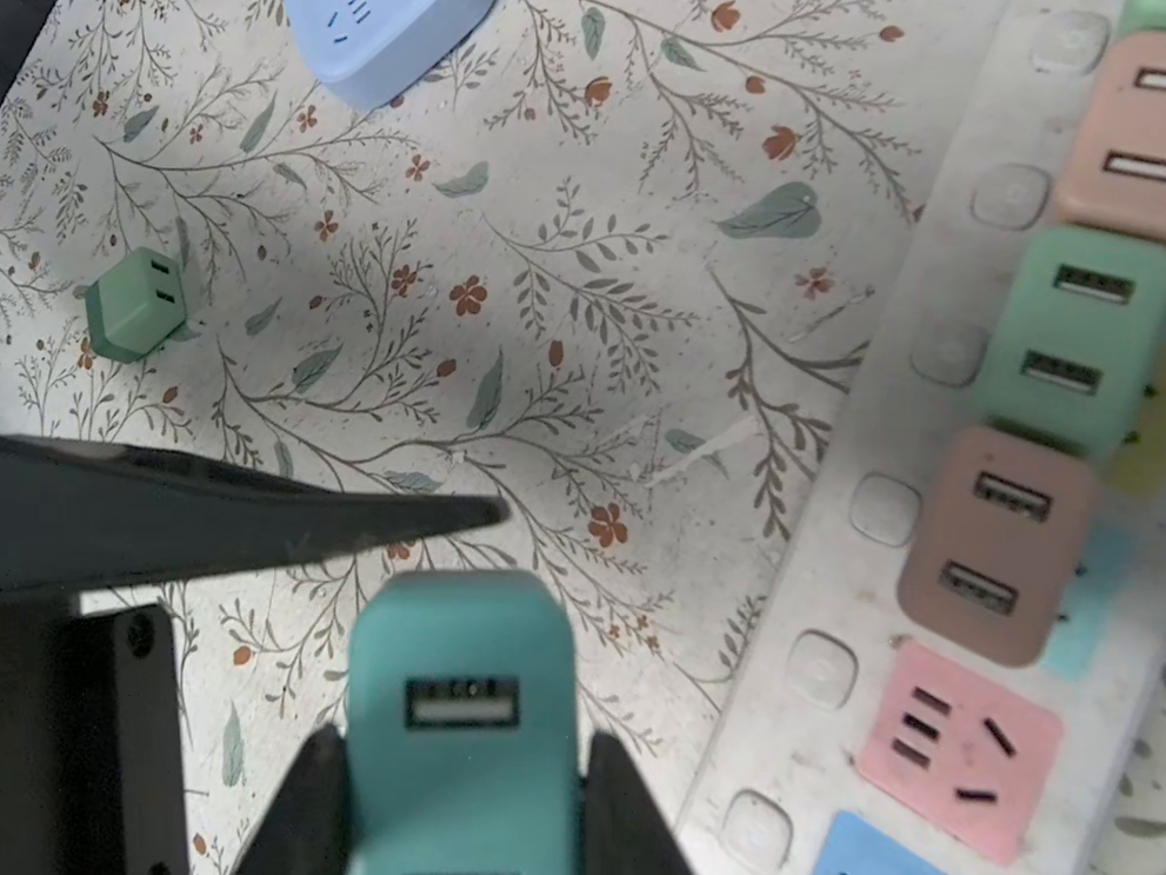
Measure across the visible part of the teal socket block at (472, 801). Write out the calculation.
Physical size ≈ 2.4 cm
Endpoints: (351, 801), (578, 801)
Apparent size = 578 - 351 = 227 px
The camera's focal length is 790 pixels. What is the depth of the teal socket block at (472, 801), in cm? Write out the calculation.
Distance = focal length · physical size / apparent size = 790 · 2.4 / 227 = 8.4 cm
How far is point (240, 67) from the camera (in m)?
0.451
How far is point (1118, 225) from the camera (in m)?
0.158
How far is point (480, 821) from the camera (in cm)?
8.3
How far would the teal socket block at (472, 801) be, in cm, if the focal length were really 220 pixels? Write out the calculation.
Distance = focal length · physical size / apparent size = 220 · 2.4 / 227 = 2.3 cm
